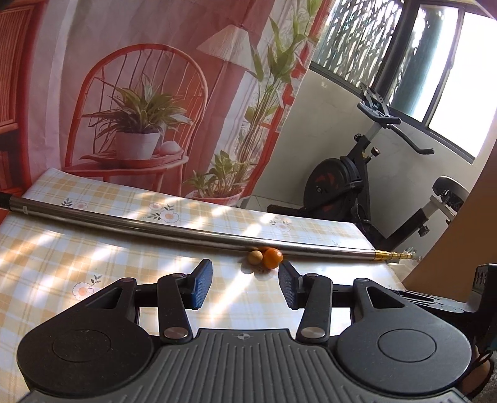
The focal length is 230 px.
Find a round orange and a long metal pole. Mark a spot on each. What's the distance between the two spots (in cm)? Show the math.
Round orange: at (271, 258), depth ~ 39.6 cm
Long metal pole: at (192, 237), depth ~ 37.4 cm
Difference across the image ~ 13.9 cm
Depth difference = 39.6 - 37.4 = 2.2 cm
Distance = sqrt(difference across the image**2 + depth difference**2) = sqrt(13.9**2 + 2.2**2) = 14.1 cm
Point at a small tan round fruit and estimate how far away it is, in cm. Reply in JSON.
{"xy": [254, 258], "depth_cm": 39.2}
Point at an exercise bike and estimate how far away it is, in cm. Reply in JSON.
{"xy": [337, 186], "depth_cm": 127.0}
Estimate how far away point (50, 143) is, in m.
0.38
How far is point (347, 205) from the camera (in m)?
1.18
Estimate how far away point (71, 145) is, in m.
0.43
